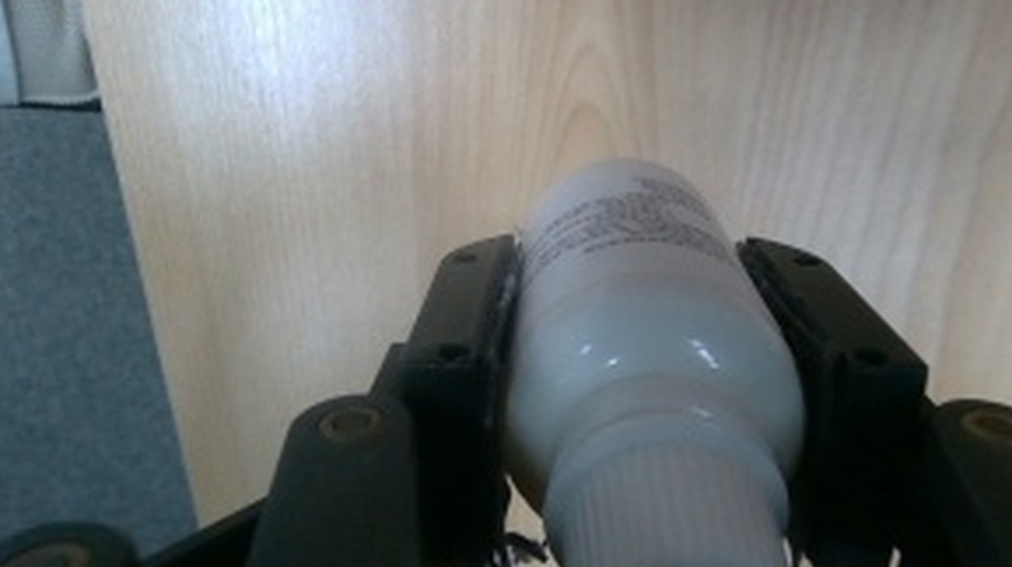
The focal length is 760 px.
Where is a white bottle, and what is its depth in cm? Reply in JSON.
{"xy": [653, 421], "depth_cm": 6.7}
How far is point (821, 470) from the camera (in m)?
0.077
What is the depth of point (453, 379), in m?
0.076
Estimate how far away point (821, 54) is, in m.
0.198
